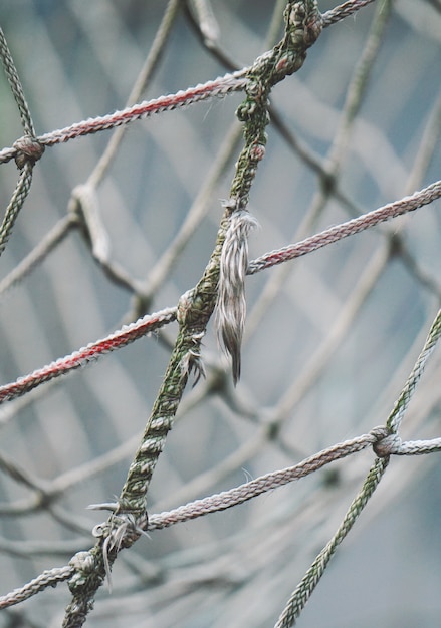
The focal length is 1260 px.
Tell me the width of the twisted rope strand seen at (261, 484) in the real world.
0.4 cm.
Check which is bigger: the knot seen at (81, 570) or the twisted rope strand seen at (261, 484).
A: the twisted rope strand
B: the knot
A
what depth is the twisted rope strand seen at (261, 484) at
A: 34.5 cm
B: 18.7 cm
A
